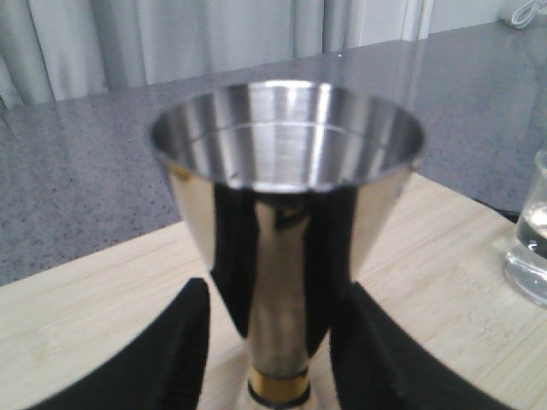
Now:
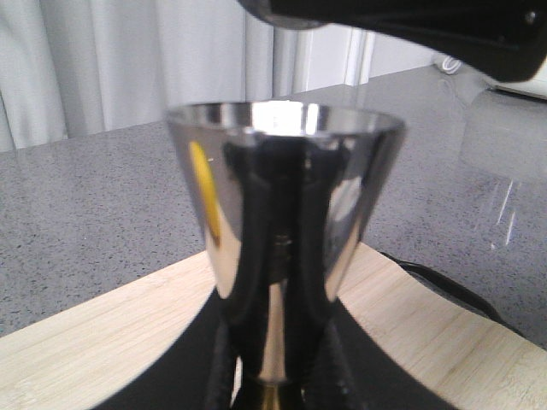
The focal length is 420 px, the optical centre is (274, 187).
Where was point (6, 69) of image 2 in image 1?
[42, 13]
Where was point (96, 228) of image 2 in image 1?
[136, 174]
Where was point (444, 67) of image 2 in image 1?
[514, 22]
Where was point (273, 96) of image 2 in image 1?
[323, 51]
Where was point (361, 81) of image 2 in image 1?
[421, 36]
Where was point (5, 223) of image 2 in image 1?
[40, 168]
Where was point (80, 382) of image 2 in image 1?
[116, 329]
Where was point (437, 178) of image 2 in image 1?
[524, 126]
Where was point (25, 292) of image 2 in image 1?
[58, 235]
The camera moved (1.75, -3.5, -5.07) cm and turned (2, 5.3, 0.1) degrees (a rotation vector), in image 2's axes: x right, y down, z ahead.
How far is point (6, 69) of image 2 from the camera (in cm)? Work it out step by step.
In image 1: (42, 13)
Lens distortion: small
Corrected for the turn = (42, 13) rotated by (-2, -5.3, -0.1) degrees = (-8, 21)
Disparity in y = 21 - 69 = -48 px
Pixels from centre = 21 - 187 = -166 px
Depth = (focal length * move down - pixels from centre * move ahead) / disparity = (420 * (-3.5) - (-166) * (-5.07)) / (-48) = (-1470 - 841.62) / (-48) = -2311.62 / (-48) = 48.2 cm
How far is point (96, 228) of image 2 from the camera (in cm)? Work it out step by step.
In image 1: (136, 174)
Lens distortion: small
Corrected for the turn = (136, 174) rotated by (-2, -5.3, -0.1) degrees = (92, 189)
Disparity in y = 189 - 228 = -39 px
Pixels from centre = 189 - 187 = 2 px
Depth = (focal length * move down - pixels from centre * move ahead) / disparity = (420 * (-3.5) - 2 * (-5.07)) / (-39) = (-1470 - (-10.14)) / (-39) = -1459.86 / (-39) = 37.4 cm
